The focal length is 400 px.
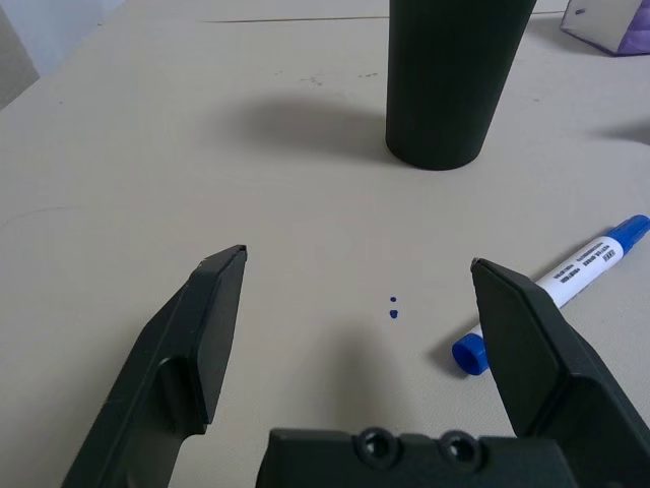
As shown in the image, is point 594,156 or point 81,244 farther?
point 594,156

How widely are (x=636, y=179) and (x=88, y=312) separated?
11.94 inches

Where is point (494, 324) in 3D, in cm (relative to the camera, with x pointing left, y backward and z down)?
(-4.7, -11.0, 2.2)

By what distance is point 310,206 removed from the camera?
22.7cm

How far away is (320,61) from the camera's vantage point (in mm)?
376

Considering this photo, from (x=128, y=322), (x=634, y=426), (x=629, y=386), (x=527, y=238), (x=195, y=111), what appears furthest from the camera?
(x=195, y=111)

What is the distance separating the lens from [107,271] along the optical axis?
7.81 inches

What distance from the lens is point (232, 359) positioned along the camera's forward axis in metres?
0.162

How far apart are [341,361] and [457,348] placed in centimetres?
4.5

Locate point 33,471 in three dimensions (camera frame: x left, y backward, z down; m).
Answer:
(0.099, -0.134, 0.076)

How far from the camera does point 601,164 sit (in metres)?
0.244

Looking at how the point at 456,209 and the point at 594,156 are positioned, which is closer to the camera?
the point at 456,209

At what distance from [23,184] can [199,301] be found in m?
0.240

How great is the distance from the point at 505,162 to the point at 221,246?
0.592 feet

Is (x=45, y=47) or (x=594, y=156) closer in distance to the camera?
(x=594, y=156)

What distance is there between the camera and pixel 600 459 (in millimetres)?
73

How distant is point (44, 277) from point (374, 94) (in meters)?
0.259

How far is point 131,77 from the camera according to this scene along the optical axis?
1.195 ft

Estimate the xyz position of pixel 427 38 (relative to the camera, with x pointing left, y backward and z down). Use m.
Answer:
(-0.046, -0.178, -0.093)

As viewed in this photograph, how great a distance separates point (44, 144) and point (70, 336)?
0.189 meters

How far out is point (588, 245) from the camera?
0.184m

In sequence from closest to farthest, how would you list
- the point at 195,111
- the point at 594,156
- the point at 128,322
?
the point at 128,322 < the point at 594,156 < the point at 195,111

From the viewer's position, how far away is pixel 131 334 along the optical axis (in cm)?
17.1
